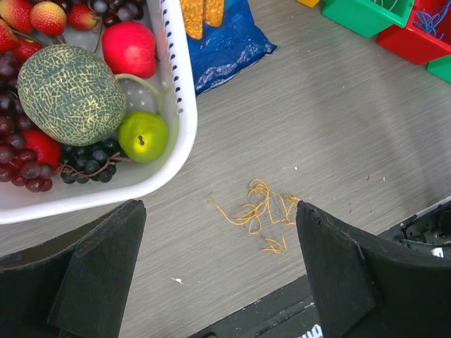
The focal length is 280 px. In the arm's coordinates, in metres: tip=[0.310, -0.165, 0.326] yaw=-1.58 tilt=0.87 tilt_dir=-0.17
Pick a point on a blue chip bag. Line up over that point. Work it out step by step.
Blue chip bag: pixel (230, 47)
Spot straight below the gripper: (185, 176)
Gap right in the picture ≈ 0.065 m
Gap up in the picture ≈ 0.200 m
Picture right, in the arm's axes = (cos(yaw), sin(yaw)) = (cos(-1.58), sin(-1.58)) = (-0.009, -1.000)
Picture up, in the arm's axes = (-sin(yaw), cos(yaw)) = (1.000, -0.009)
Move = gap right · picture right + gap up · picture up = 0.065 · (-0.009, -1.000) + 0.200 · (1.000, -0.009) = (0.199, -0.067) m
Goal = tip + move = (0.310, -0.165) + (0.199, -0.067) = (0.509, -0.232) m
Length of the move = √(0.199² + (-0.067)²) = 0.210 m
Lined up to begin with (within 0.02 m)? 0.210 ≥ 0.02, so no
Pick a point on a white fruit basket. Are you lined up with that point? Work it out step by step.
White fruit basket: pixel (16, 209)
Spot straight below the gripper: (185, 176)
Gap right in the picture ≈ -0.182 m
Gap up in the picture ≈ -0.026 m
Picture right, in the arm's axes = (cos(yaw), sin(yaw)) = (cos(-1.58), sin(-1.58)) = (-0.009, -1.000)
Picture up, in the arm's axes = (-sin(yaw), cos(yaw)) = (1.000, -0.009)
Move = gap right · picture right + gap up · picture up = -0.182 · (-0.009, -1.000) + (-0.026) · (1.000, -0.009) = (-0.024, 0.182) m
Goal = tip + move = (0.310, -0.165) + (-0.024, 0.182) = (0.286, 0.017) m
Length of the move = √((-0.024)² + 0.182²) = 0.184 m
Lined up (within 0.02 m)? 0.184 ≥ 0.02, so no
